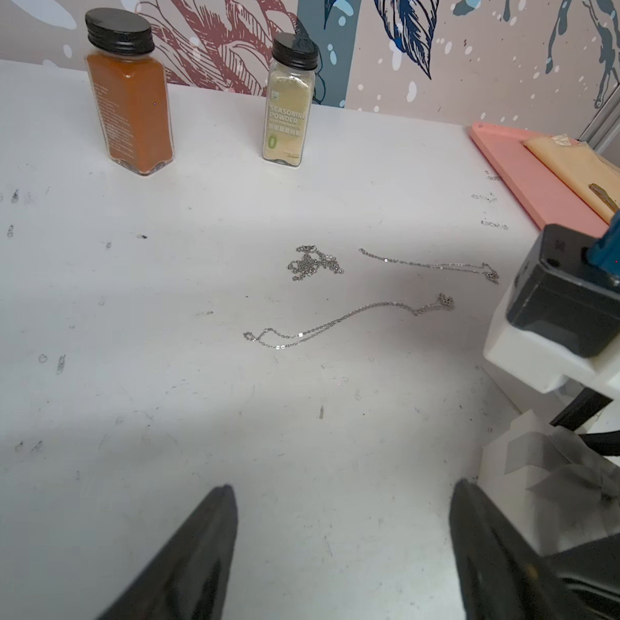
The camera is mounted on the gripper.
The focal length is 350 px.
Q1. Please estimate the fingertips' distance from the orange jar at 127,102. (Unit: centimeters) Tell me briefly.
A1. About 31.3 cm.

Q2. Please estimate the fingertips' distance from the pale jar at 289,106. (Unit: centimeters) Tell me briefly.
A2. About 34.0 cm.

